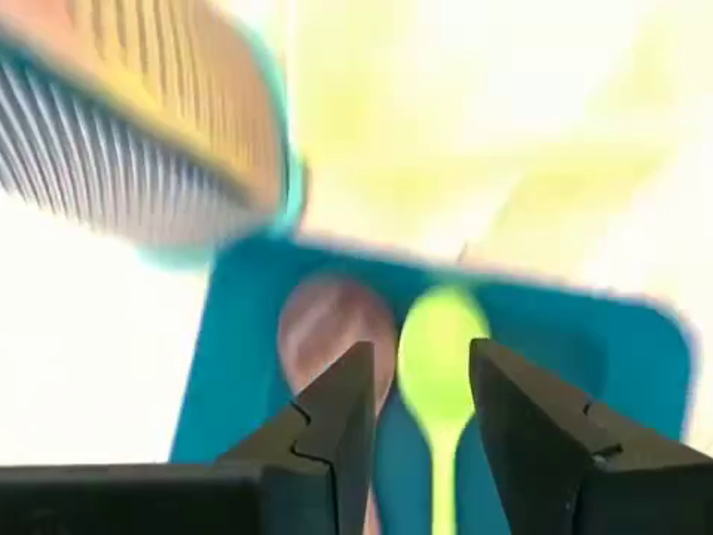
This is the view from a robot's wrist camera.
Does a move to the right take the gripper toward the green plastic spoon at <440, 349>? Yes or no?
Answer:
Yes
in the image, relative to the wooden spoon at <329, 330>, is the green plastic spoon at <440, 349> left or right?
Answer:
Right
